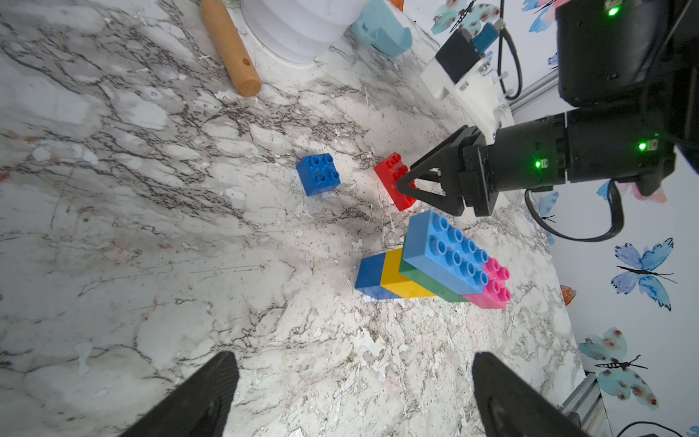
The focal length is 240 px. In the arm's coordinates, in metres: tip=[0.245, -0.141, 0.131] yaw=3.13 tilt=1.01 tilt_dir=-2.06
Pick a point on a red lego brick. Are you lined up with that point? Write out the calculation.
Red lego brick: at (391, 169)
Where the gripper would land if lowered vertically: (258, 344)
Gap right in the picture ≈ 0.126 m
Gap up in the picture ≈ 0.179 m
Picture right, in the arm's axes = (cos(yaw), sin(yaw)) = (cos(3.13), sin(3.13)) = (-1.000, 0.012)
Picture up, in the arm's axes = (-sin(yaw), cos(yaw)) = (-0.012, -1.000)
Move = gap right · picture right + gap up · picture up = 0.126 · (-1.000, 0.012) + 0.179 · (-0.012, -1.000) = (-0.128, -0.177) m
Goal = tip + move = (0.245, -0.141) + (-0.128, -0.177) = (0.117, -0.318) m
Length of the move = √((-0.128)² + (-0.177)²) = 0.218 m
Lined up (within 0.02 m)? 0.218 ≥ 0.02, so no
